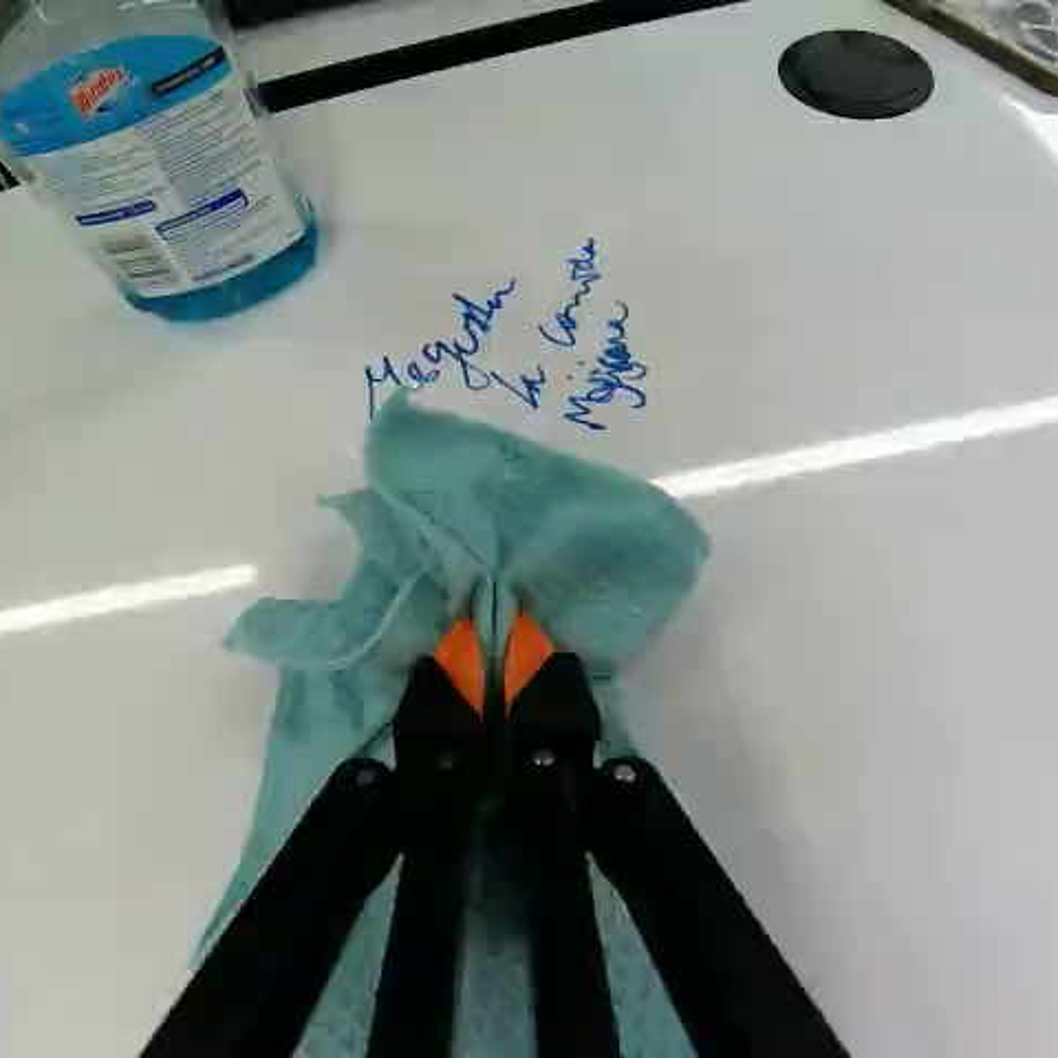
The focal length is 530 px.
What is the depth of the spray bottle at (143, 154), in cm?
23.3
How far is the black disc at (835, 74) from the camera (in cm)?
31.7
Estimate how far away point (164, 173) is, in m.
0.223
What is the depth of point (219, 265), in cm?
26.3
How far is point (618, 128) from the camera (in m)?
0.315
